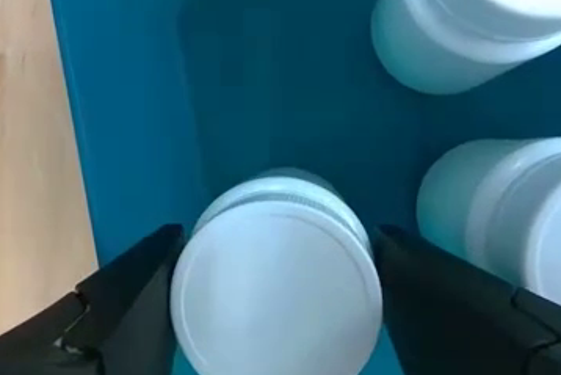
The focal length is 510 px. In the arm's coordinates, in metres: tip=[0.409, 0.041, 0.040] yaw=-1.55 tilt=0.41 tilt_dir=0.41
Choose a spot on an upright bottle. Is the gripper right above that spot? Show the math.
Upright bottle: at (276, 297)
Where the gripper would land: (290, 251)
Gap right in the picture ~ -0.001 m
Gap up in the picture ~ -0.003 m
Picture right, in the arm's axes = (cos(yaw), sin(yaw)) = (cos(-1.55), sin(-1.55)) = (0.021, -1.000)
Picture up, in the arm's axes = (-sin(yaw), cos(yaw)) = (1.000, 0.021)
Move = gap right * picture right + gap up * picture up = -0.001 * (0.021, -1.000) + (-0.003) * (1.000, 0.021) = (-0.003, 0.001) m
New position = tip + move = (0.409, 0.041) + (-0.003, 0.001) = (0.406, 0.042) m
Distance to move = sqrt((-0.003)**2 + 0.001**2) = 0.003 m
Lined up (within 0.02 m)? 0.003 < 0.02, so yes
